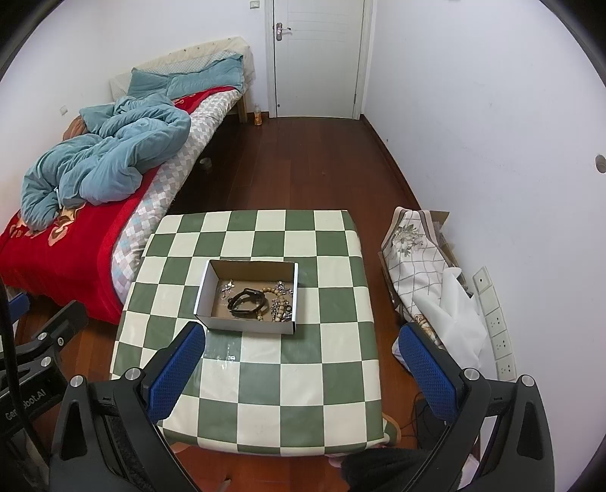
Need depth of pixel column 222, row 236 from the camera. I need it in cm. 57.6 cm
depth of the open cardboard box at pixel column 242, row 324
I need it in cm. 39.8 cm
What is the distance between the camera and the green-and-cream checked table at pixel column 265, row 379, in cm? 38.3 cm
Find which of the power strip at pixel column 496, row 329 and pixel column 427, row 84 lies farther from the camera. pixel column 427, row 84
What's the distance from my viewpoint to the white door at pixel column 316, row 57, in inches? 61.5 in
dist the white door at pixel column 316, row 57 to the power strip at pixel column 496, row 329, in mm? 2384 mm
